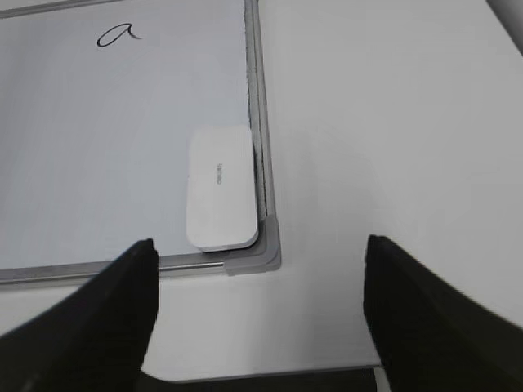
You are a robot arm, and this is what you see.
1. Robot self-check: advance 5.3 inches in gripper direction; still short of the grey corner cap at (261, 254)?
Yes
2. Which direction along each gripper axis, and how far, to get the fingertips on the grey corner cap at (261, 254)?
Right 0.2 inches; down 5.0 inches; forward 7.4 inches
